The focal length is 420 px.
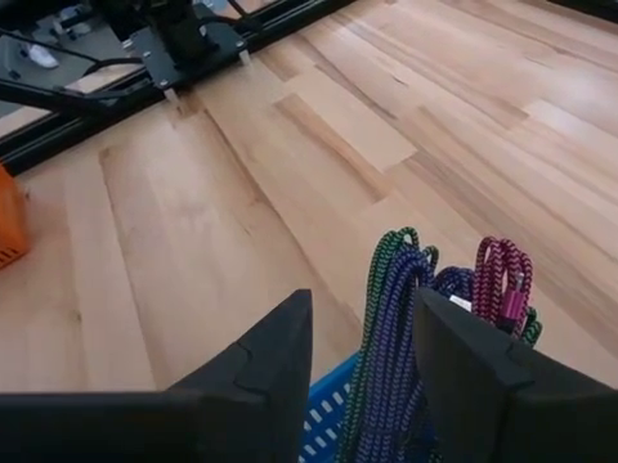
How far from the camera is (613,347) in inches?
8.92

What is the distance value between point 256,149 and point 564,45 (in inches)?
12.75

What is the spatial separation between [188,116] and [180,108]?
0.96 inches

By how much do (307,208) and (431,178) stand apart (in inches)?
4.21

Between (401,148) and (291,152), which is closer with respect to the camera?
(401,148)

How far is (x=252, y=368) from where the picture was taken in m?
0.064

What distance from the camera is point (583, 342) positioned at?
0.764ft

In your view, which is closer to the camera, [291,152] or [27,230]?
[291,152]

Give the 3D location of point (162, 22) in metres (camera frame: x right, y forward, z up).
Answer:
(-0.174, 0.505, 0.249)

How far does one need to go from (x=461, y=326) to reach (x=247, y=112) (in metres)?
0.432

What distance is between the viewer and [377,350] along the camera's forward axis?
182mm

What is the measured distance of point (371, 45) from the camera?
0.495 metres

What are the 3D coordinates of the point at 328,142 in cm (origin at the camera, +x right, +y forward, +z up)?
(2.0, 40.4, 8.6)

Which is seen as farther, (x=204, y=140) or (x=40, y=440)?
(x=204, y=140)

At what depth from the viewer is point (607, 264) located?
0.257 metres

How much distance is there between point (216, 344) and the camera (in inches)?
11.76

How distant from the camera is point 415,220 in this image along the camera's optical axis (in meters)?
0.318
